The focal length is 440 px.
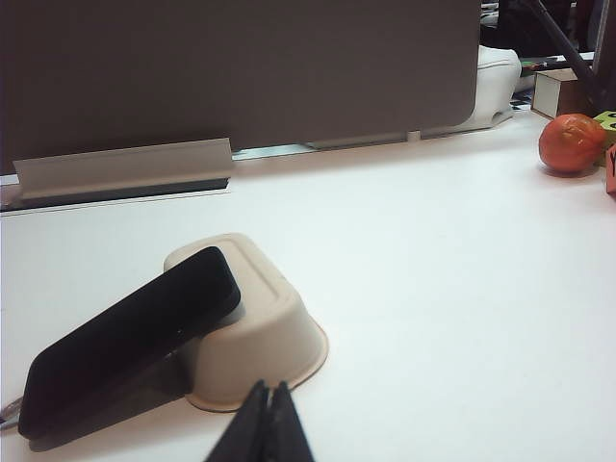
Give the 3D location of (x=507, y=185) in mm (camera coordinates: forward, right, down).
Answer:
(578, 255, -58)

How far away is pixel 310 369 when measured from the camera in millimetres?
322

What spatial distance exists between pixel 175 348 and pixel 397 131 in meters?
0.589

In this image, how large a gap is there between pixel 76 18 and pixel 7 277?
406mm

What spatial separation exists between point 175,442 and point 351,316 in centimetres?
16.4

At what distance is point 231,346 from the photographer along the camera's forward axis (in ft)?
0.963

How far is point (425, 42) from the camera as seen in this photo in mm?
700

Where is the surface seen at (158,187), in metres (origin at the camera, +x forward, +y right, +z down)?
(0.714, -0.253, -0.069)

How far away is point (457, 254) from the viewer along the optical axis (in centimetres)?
44.2

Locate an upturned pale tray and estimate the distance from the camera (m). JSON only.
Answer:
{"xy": [265, 327], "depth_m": 0.301}

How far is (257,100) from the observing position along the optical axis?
2.396 feet

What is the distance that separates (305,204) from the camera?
59.1cm

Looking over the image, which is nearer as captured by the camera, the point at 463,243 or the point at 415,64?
the point at 463,243

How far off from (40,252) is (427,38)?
633 mm

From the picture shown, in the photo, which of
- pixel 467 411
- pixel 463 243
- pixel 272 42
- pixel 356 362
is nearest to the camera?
pixel 467 411

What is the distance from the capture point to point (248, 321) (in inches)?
11.92

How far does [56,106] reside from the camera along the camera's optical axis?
2.368ft

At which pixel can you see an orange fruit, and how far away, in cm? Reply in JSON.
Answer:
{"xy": [572, 142], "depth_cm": 55.9}

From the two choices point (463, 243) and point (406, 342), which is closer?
point (406, 342)
